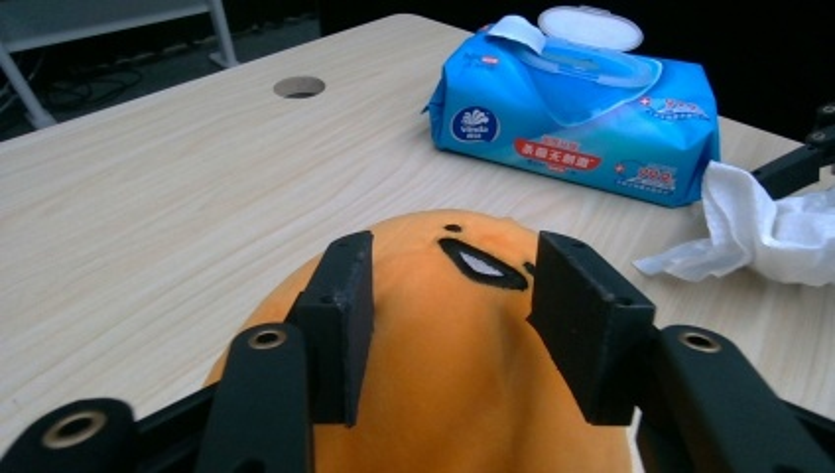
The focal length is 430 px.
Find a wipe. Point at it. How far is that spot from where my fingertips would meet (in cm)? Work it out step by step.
Where the fingertips would meet: at (453, 265), depth ≈ 11.4 cm
Wipe: at (765, 227), depth ≈ 22.2 cm
Ahead = object depth - fingertip depth = 22.2 - 11.4 = 10.8 cm
Right of the fingertips ≈ 17.3 cm
Down from the fingertips ≈ -1.2 cm
Distance = √(ahead² + right² + down²) = √(10.8² + 17.3² + (-1.2)²) = 20.4 cm
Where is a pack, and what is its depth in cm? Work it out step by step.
Location: (579, 113)
Edges: (447, 61), (715, 128)
Size in the image = √((715 - 447)² + (128 - 61)²) = 276 px
Actual size ≈ 18.3 cm
Distance = focal length · actual size / size in the image = 430 · 18.3 / 276 = 28.5 cm
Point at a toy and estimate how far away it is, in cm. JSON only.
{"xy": [448, 334], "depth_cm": 11.6}
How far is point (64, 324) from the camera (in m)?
0.218
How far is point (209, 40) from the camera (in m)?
2.130
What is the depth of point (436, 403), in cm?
10.7
